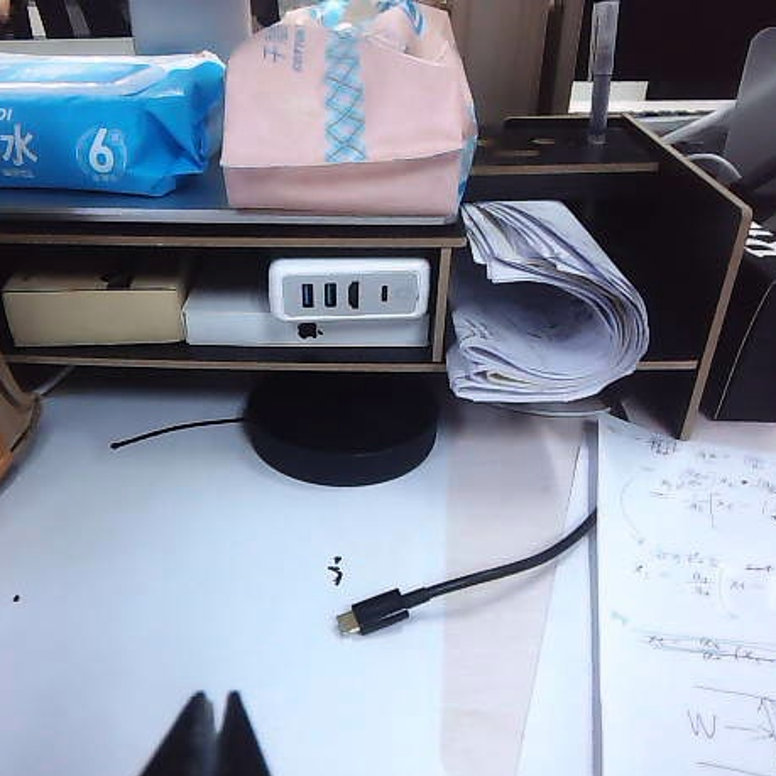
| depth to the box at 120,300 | 398mm |
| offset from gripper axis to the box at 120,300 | 87mm to the left and 81mm down |
